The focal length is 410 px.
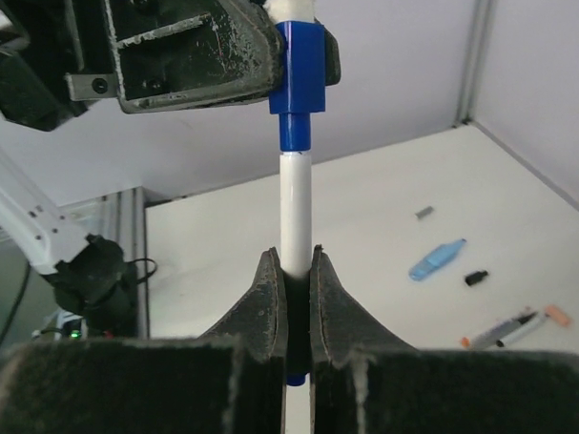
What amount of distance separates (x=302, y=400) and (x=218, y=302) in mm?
526

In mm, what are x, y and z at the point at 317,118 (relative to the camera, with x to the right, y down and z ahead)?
(58, -202, 846)

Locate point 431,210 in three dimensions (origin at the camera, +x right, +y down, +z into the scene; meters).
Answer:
(0.244, -0.011, 0.697)

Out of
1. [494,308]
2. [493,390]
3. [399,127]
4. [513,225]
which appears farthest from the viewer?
[399,127]

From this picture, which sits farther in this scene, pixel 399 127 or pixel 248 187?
pixel 399 127

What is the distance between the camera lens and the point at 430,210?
2.283 ft

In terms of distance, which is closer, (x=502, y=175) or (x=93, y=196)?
(x=502, y=175)

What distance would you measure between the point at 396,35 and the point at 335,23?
0.130 metres

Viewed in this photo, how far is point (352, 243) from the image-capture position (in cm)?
66.5

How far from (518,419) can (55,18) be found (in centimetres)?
29.1

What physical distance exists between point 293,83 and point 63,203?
2.768 feet

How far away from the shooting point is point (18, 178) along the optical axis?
0.462m

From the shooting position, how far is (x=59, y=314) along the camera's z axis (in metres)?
0.628

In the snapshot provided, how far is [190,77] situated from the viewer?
0.497ft

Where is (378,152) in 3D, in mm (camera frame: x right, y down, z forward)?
(183, -133, 839)

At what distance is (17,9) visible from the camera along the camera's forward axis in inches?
8.99

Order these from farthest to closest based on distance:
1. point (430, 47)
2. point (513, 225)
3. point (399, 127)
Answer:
point (399, 127) > point (430, 47) > point (513, 225)

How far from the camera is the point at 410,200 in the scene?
722mm

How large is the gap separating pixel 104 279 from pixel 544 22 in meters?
0.774

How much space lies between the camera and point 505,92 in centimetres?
78.3

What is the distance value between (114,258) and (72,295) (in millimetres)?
64

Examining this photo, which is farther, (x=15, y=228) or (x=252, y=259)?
(x=252, y=259)

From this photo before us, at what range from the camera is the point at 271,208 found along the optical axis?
749 millimetres
